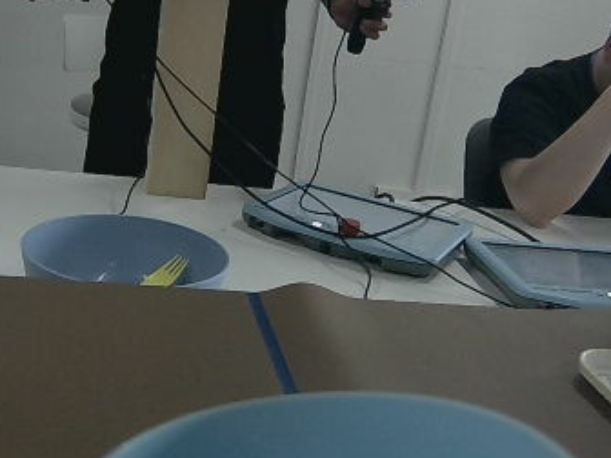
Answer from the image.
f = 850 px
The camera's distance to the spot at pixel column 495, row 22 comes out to 8.9 feet.
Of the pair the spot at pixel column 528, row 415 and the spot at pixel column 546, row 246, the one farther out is the spot at pixel column 546, row 246.
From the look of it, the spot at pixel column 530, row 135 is 5.1 feet from the camera.
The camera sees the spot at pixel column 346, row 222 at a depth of 3.7 feet.
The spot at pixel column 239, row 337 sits 2.1 feet from the camera.
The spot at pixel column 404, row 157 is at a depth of 9.2 feet.
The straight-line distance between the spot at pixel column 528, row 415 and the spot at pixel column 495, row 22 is 7.6 feet.
